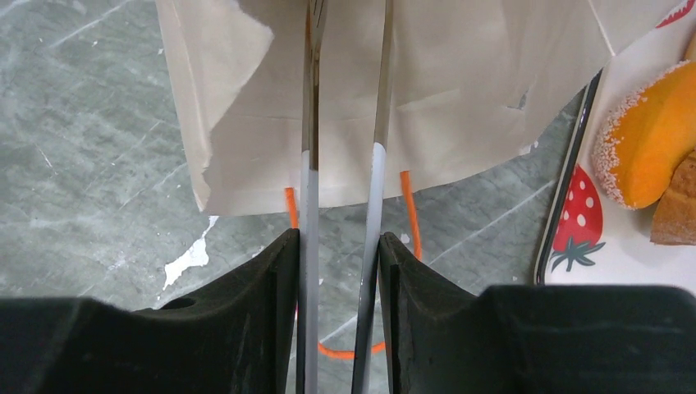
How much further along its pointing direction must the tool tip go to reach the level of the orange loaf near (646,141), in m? ~0.102 m
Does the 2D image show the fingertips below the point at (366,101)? yes
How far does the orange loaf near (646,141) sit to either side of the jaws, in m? right 0.204 m
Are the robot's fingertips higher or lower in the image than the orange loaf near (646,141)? lower
